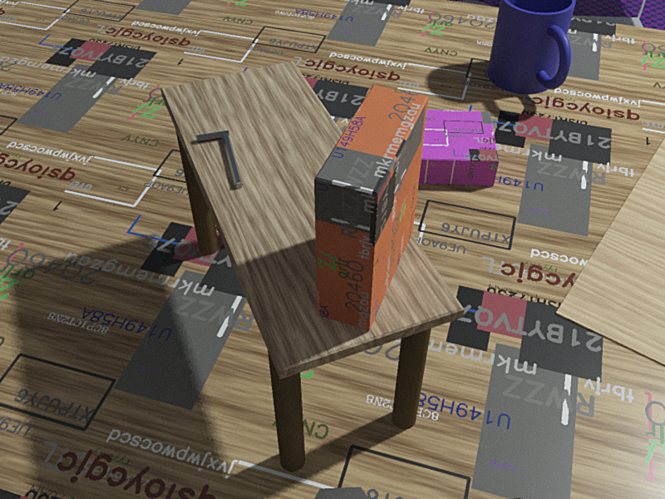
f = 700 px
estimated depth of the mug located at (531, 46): 64cm
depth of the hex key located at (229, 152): 40cm
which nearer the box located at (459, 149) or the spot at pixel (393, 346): the spot at pixel (393, 346)
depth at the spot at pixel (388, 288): 33cm
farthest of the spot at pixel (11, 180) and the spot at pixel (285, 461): the spot at pixel (11, 180)
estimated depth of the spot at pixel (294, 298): 33cm
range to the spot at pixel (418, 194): 57cm
